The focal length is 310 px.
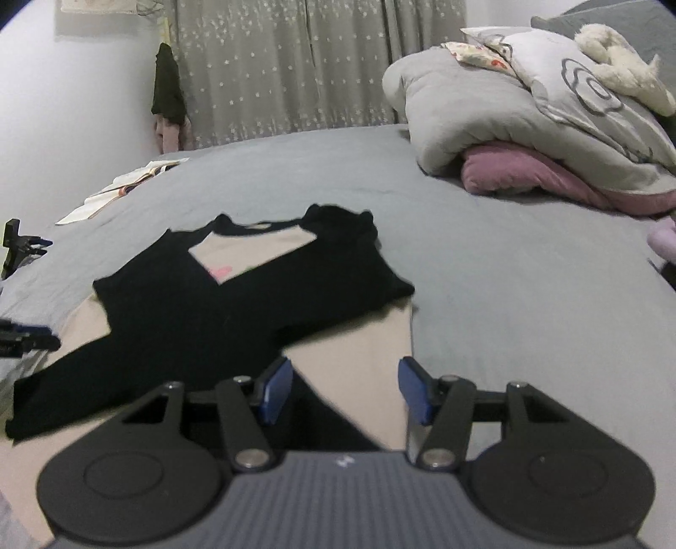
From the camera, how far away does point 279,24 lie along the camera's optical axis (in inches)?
66.38

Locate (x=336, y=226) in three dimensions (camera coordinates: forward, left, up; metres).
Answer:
(0.361, 0.010, 0.075)

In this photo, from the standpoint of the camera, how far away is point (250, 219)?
0.464 meters

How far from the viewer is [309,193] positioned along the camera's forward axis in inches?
20.94

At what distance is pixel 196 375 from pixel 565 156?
564 millimetres

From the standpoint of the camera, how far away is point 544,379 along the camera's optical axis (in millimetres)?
172

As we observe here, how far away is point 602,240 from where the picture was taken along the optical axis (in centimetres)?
30.5

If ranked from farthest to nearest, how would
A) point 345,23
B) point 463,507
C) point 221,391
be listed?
point 345,23 → point 221,391 → point 463,507

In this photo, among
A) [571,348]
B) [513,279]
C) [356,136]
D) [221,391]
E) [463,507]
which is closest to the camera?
[463,507]

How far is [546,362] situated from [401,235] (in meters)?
0.226

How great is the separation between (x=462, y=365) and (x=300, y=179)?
542 millimetres

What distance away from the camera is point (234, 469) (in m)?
0.052

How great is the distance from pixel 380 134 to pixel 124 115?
2.033 meters

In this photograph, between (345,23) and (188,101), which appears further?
(188,101)

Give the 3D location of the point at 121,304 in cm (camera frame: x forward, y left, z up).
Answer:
(28.0, 24.4, -1.5)

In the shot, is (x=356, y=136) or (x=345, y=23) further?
(x=345, y=23)

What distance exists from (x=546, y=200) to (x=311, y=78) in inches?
84.92

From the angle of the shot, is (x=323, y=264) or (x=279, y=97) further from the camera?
(x=279, y=97)

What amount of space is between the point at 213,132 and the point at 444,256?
2.599 meters

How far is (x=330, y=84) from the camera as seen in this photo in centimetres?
196.6

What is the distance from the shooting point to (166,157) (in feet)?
4.741

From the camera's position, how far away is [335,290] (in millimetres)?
259

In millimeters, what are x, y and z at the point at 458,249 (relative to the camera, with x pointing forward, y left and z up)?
(322, -122, 45)
